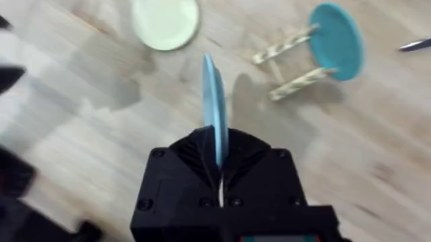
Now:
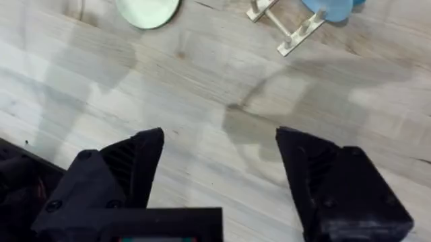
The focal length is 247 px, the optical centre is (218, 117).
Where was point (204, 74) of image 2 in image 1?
[201, 101]
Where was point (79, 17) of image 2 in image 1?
[91, 21]
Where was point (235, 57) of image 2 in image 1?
[232, 93]
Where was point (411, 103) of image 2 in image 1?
[362, 159]
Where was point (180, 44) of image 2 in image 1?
[184, 70]
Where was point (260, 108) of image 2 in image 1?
hidden
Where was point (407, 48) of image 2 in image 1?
[366, 116]
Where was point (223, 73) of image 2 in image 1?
hidden
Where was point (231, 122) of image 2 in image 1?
hidden
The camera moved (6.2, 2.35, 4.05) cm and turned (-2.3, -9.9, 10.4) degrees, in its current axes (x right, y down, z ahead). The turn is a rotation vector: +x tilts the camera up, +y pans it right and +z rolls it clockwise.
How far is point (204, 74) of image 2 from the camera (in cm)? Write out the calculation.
Same point in image 1: (201, 101)
Lens distortion: small
Without the rotation = (201, 101) rotated by (2.3, 9.9, -10.4) degrees = (240, 90)
Shift in x = 240 - 204 = 36 px
Pixels from centre = 240 - 218 = 22 px
Depth = (focal length * move right - pixels from centre * move ahead) / shift = (247 * 6.2 - 22 * 4.05) / 36 = (1531.4 - 89.1) / 36 = 1442.3 / 36 = 40.1 cm
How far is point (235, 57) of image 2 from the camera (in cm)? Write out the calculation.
Same point in image 1: (232, 93)
Lens distortion: small
Without the rotation = (232, 93) rotated by (2.3, 9.9, -10.4) degrees = (270, 76)
Shift in x = 270 - 235 = 35 px
Pixels from centre = 270 - 218 = 52 px
Depth = (focal length * move right - pixels from centre * move ahead) / shift = (247 * 6.2 - 52 * 4.05) / 35 = (1531.4 - 210.6) / 35 = 1320.8 / 35 = 37.7 cm
